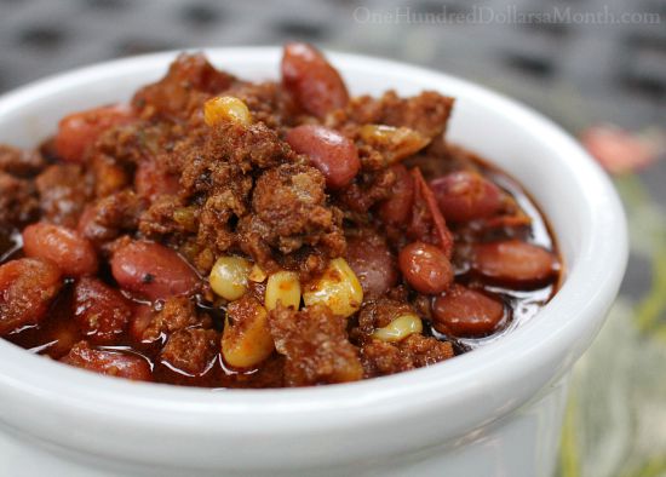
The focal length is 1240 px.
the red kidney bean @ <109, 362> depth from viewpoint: 18.4 centimeters.
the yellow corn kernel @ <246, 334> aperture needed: 0.7 centimeters.
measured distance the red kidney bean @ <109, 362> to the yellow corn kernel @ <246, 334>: 2.1 centimeters.
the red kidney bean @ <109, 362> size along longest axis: 1.3 centimeters.
